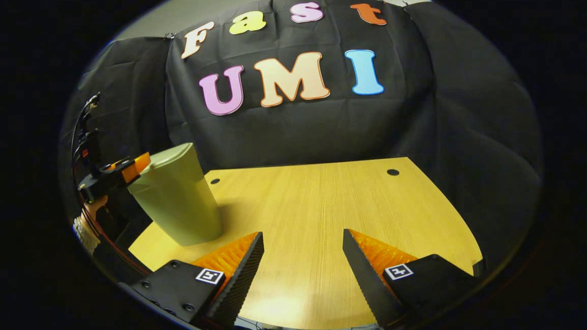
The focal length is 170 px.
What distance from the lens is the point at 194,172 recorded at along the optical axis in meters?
0.37

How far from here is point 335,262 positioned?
0.971 ft

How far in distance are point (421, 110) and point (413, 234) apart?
29.72 inches

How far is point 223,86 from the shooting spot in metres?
0.79

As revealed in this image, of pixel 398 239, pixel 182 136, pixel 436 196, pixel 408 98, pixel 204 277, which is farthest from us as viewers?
pixel 182 136

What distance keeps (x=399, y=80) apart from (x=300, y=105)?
553 millimetres

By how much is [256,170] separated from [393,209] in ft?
2.11

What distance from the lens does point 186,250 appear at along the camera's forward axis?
0.35m

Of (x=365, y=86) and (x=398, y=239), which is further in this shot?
(x=365, y=86)

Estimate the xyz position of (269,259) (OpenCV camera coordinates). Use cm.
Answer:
(-5.6, 24.6, 32.6)

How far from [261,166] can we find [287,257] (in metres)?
0.67

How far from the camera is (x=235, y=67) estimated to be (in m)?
0.74

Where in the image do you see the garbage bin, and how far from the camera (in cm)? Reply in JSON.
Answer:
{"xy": [176, 200], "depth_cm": 31.6}

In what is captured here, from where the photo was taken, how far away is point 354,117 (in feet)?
2.48

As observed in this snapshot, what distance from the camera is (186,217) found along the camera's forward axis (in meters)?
0.34

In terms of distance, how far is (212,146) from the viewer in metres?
0.94

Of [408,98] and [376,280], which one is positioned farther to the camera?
[408,98]

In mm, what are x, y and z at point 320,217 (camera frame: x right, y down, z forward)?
(75, 167, 444)
